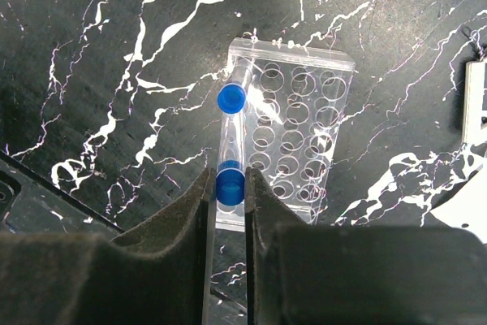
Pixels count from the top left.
Q: Depth comparison between the blue cap @ (232, 93) and the white triangle @ (479, 132): which is farther?
A: the white triangle
Q: Tell me the width of the blue cap @ (232, 93) in the real world. Report lengths in mm.
A: 13 mm
